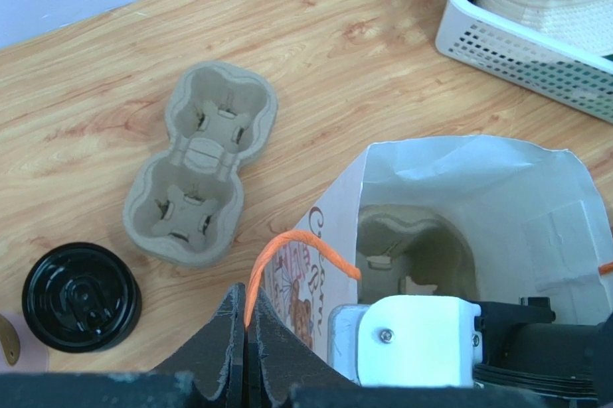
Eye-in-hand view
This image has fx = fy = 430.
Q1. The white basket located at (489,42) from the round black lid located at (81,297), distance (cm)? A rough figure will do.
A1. 52 centimeters

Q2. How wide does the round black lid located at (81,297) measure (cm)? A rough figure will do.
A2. 9 centimeters

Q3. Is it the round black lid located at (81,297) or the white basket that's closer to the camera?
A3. the round black lid

